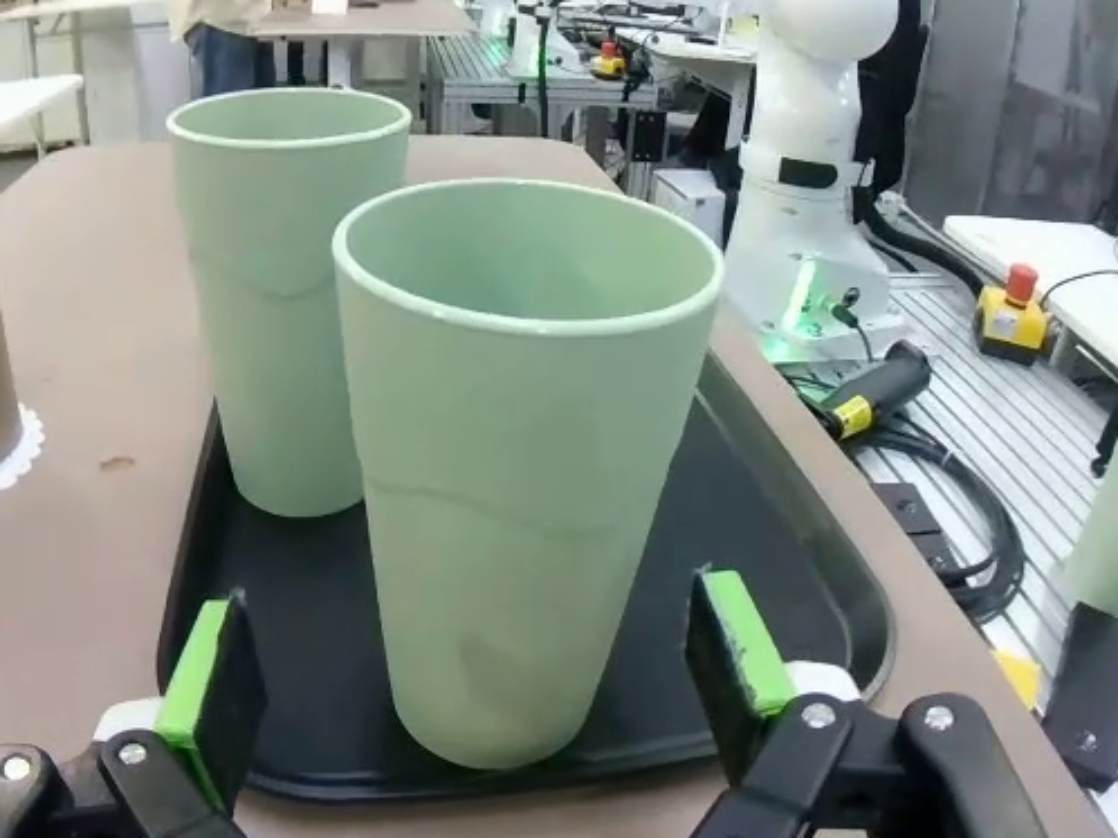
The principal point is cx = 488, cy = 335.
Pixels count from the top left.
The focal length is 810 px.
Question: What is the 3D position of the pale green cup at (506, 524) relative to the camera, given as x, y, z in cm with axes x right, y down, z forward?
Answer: (0.4, 3.9, 16.6)

